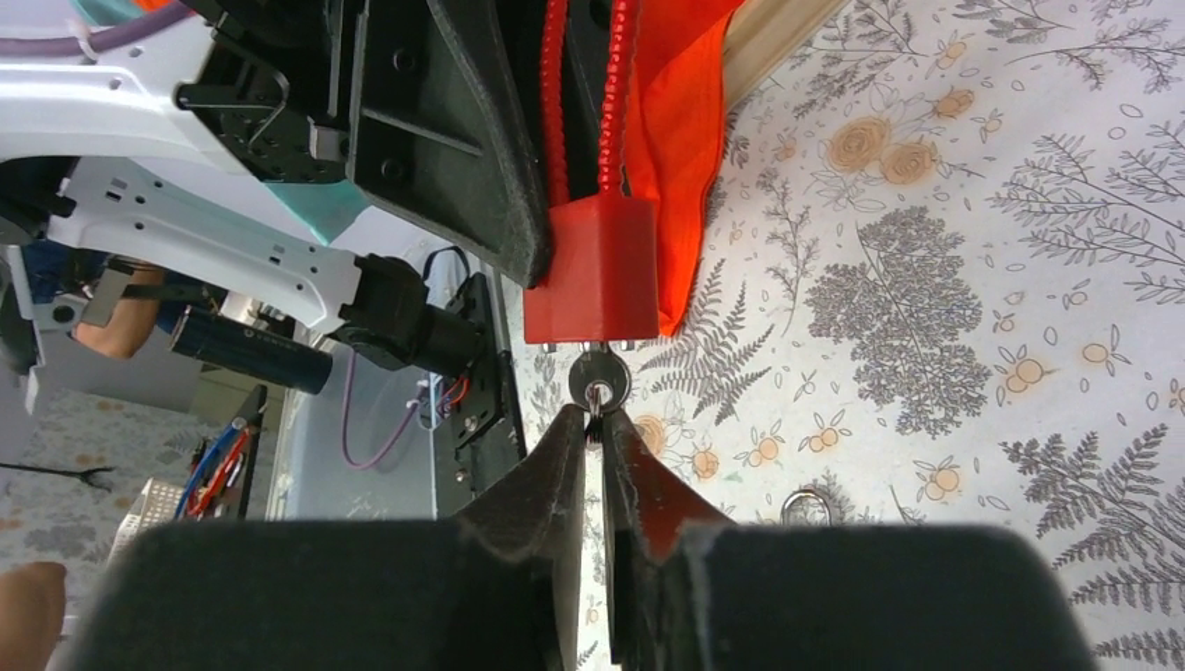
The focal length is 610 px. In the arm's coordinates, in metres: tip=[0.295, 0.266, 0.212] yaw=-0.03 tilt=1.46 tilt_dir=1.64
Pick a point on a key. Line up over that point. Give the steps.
Key: pixel (602, 373)
Spot straight below the gripper: (914, 549)
Error right in the image ~ 0.012 m, after correcting for the viewing angle (in raw pixels, the point is left of the landing spot)
Error up in the image ~ 0.003 m
Image right, in the arm's axes = (cos(yaw), sin(yaw)) = (cos(-0.03), sin(-0.03)) = (1.000, -0.030)
Image up, in the arm's axes = (-sin(yaw), cos(yaw)) = (0.030, 1.000)
Move = error right * image right + error up * image up = 0.012 * (1.000, -0.030) + 0.003 * (0.030, 1.000) = (0.012, 0.003) m
Target = tip + move = (0.295, 0.266) + (0.012, 0.003) = (0.307, 0.269) m
Length of the move = sqrt(0.012**2 + 0.003**2) = 0.012 m
Lined up already (within 0.02 m)? 0.012 < 0.02, so yes
